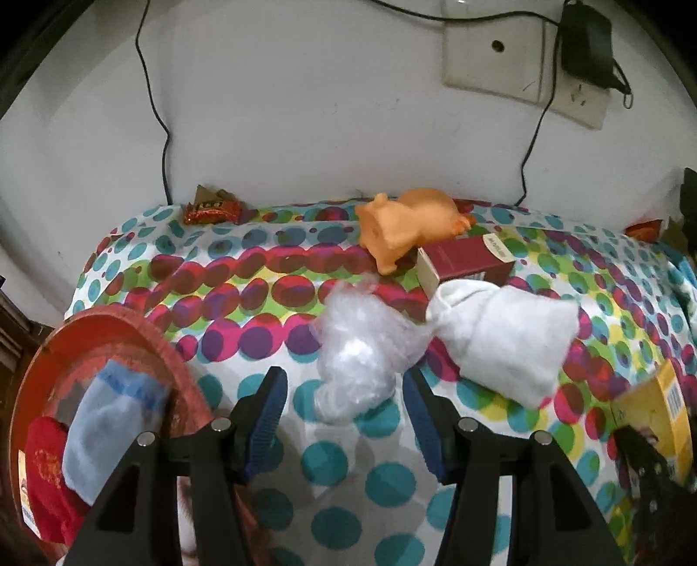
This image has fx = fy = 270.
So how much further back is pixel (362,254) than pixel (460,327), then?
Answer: about 0.080 m
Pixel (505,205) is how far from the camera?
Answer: about 0.223 m
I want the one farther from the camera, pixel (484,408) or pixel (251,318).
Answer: pixel (251,318)
